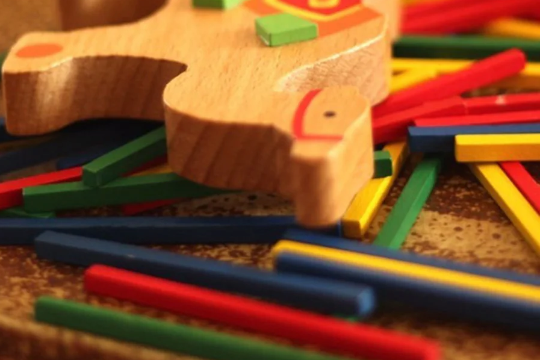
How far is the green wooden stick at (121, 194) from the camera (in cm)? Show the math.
Opposite edges: (24, 208), (217, 189)
Physical size: about 4.5 cm
Size in pixels = sqrt((217 - 24)^2 + (208 - 189)^2) = 194 px
Focal length: about 2200 px
Depth = focal length * physical size / size in pixels = 2200 * 4.5 / 194 = 51.0 cm
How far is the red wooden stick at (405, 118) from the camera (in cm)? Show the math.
Opposite edges: (372, 133), (464, 104)
Physical size: about 2.3 cm
Size in pixels = sqrt((464 - 372)^2 + (133 - 104)^2) = 96 px
Depth = focal length * physical size / size in pixels = 2200 * 2.3 / 96 = 52.7 cm
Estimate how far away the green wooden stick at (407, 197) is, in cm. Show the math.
Opposite edges: (437, 155), (385, 247)
Physical size: about 2.4 cm
Size in pixels = sqrt((437 - 385)^2 + (247 - 155)^2) = 106 px
Depth = focal length * physical size / size in pixels = 2200 * 2.4 / 106 = 49.8 cm
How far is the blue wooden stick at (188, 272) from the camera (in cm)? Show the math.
Opposite edges: (33, 244), (376, 304)
Physical size: about 7.6 cm
Size in pixels = sqrt((376 - 33)^2 + (304 - 244)^2) = 348 px
Depth = focal length * physical size / size in pixels = 2200 * 7.6 / 348 = 48.0 cm
